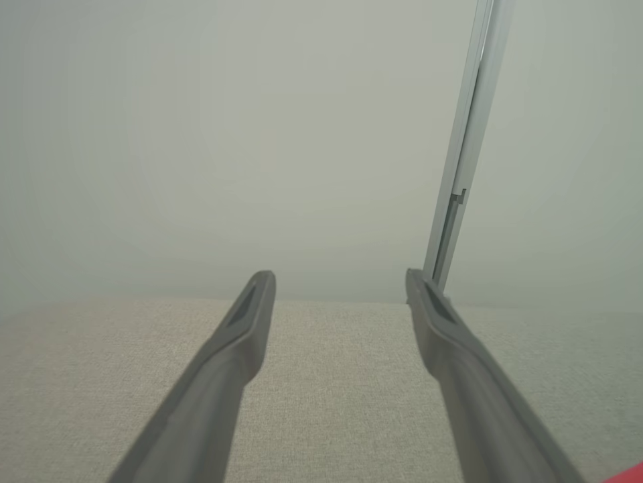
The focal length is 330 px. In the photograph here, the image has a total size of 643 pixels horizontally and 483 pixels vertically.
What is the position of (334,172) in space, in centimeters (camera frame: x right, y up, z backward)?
(2.7, 13.9, -66.3)

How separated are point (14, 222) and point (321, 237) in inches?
22.80

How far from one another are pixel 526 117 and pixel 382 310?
1.746ft

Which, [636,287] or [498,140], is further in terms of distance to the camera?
[636,287]

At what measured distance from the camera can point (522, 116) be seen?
653 millimetres

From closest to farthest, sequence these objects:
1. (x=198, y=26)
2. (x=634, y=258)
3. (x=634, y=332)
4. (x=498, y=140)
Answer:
(x=634, y=332), (x=198, y=26), (x=498, y=140), (x=634, y=258)

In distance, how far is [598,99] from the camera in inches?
25.30

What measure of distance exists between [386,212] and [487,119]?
0.929 feet

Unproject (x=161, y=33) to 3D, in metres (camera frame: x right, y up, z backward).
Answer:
(-0.267, 0.347, -0.552)

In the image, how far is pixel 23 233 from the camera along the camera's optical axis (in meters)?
0.647

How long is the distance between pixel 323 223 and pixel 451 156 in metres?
0.302

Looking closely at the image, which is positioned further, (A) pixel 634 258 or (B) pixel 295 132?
(A) pixel 634 258

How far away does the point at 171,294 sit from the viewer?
719 mm

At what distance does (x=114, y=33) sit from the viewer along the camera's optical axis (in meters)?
0.545

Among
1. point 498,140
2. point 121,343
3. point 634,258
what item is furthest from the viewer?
point 634,258

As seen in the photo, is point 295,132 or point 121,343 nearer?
point 121,343

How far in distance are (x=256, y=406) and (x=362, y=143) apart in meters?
0.511

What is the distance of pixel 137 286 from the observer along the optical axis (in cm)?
70.7

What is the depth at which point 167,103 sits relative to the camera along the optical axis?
59.2 cm

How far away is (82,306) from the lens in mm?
440

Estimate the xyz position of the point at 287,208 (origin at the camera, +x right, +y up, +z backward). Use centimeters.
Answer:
(-6.9, 6.5, -68.0)

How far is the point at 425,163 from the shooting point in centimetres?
67.4

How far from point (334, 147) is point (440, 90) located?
23.6 centimetres
